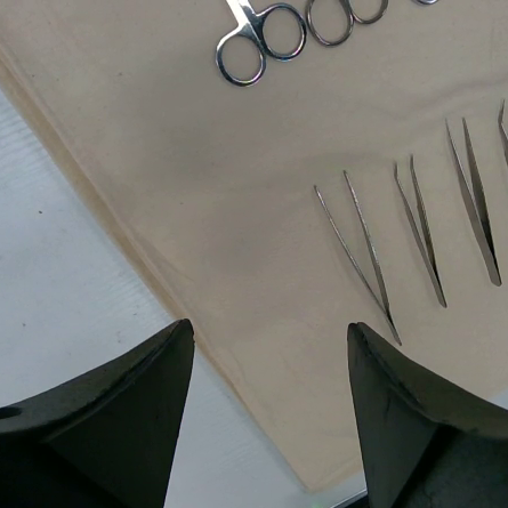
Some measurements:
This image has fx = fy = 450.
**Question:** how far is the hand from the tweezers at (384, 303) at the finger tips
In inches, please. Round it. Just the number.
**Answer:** 8

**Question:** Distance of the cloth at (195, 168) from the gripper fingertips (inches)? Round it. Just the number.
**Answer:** 6

